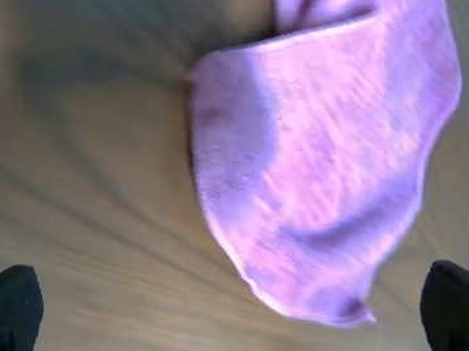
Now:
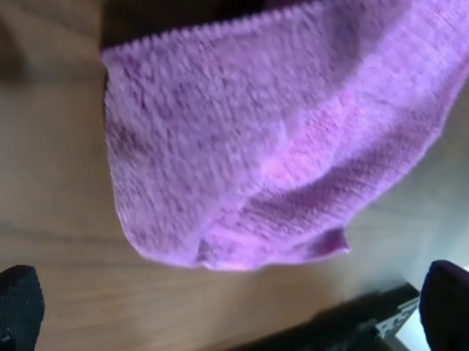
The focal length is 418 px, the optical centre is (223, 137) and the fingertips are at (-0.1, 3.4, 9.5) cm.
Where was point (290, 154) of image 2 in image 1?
[306, 181]
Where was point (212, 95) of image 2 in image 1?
[261, 84]
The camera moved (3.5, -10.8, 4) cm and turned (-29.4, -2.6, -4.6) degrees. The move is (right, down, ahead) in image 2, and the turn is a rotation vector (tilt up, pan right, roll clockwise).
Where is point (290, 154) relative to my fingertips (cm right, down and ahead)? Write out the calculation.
In image 1: (306, 181)
Lens distortion: small
Without the rotation = (306, 181) rotated by (29.4, 2.6, 4.6) degrees = (339, -36)
Disparity in y = -36 - 154 = -190 px
Pixels from centre = -36 - 137 = -173 px
Depth = (focal length × move down - pixels from centre × move ahead) / disparity = (418 × (-10.8) - (-173) × 4) / (-190) = (-4514.4 - (-692)) / (-190) = -3822.4 / (-190) = 20.1 cm
Right of the camera = (x - centre x) × depth / focal length = (290 - 223) × 20.1 / 418 = 3.2 cm
Down from the camera = (y - centre y) × depth / focal length = (154 - 137) × 20.1 / 418 = 0.8 cm
From the fingertips = (right, down, depth) - fingertips = (3.2, 0.8, 20.1) - (-0.1, 3.4, 9.5) = (3.3, -2.6, 10.6) cm
Between the fingers? no
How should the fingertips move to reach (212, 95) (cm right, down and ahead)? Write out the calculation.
In image 1: (261, 84)
Lens distortion: small
Without the rotation = (261, 84) rotated by (29.4, 2.6, 4.6) degrees = (307, -169)
Disparity in y = -169 - 95 = -264 px
Pixels from centre = -169 - 137 = -306 px
Depth = (focal length × move down - pixels from centre × move ahead) / disparity = (418 × (-10.8) - (-306) × 4) / (-264) = (-4514.4 - (-1224)) / (-264) = -3290.4 / (-264) = 12.5 cm
Right of the camera = (x - centre x) × depth / focal length = (212 - 223) × 12.5 / 418 = -0.3 cm
Down from the camera = (y - centre y) × depth / focal length = (95 - 137) × 12.5 / 418 = -1.3 cm
From the fingertips = (right, down, depth) - fingertips = (-0.3, -1.3, 12.5) - (-0.1, 3.4, 9.5) = (-0.2, -4.7, 3.0) cm
Between the fingers? no
